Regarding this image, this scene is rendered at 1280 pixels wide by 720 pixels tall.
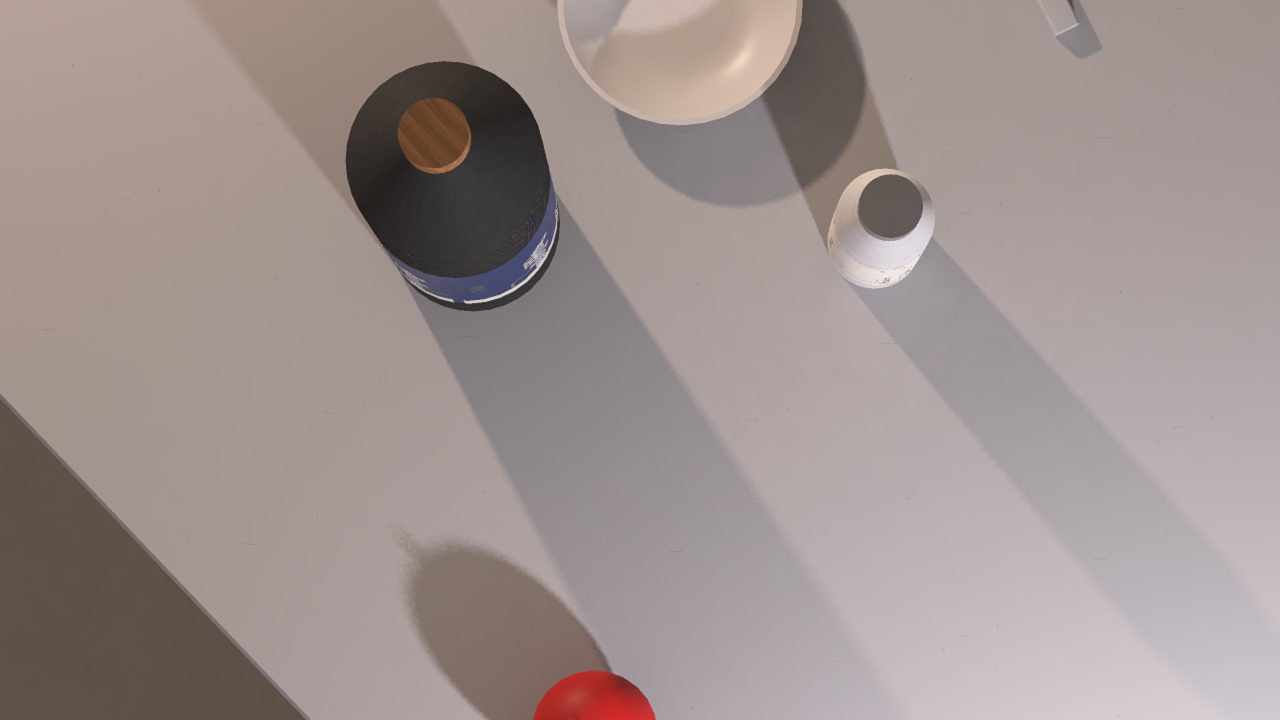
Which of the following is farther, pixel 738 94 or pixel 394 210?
pixel 738 94

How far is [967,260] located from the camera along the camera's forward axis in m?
1.836

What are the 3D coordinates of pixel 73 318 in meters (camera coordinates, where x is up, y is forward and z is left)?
(0.021, 1.837, 0.286)

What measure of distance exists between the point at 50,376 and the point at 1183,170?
1.908ft

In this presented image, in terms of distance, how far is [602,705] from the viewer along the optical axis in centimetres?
176.3

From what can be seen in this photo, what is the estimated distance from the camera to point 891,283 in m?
1.825

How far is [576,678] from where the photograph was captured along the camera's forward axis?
5.833 feet

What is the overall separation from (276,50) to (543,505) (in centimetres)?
26.8

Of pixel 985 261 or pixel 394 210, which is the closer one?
pixel 394 210

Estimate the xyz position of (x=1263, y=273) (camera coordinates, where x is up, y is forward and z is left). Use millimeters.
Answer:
(44, 1834, -314)

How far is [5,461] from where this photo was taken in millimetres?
2678

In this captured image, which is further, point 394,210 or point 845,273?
point 845,273

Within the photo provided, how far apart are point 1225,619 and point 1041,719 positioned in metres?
0.105

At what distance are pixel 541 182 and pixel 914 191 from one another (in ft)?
0.635

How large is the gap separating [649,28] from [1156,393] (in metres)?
0.315

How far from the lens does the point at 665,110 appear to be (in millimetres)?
1826

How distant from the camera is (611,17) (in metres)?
1.844

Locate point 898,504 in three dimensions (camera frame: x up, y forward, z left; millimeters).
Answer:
(-73, 1826, -130)

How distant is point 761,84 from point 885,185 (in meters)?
0.144

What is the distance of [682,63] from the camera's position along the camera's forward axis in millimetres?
1842

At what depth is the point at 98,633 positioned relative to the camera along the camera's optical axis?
2.666 meters
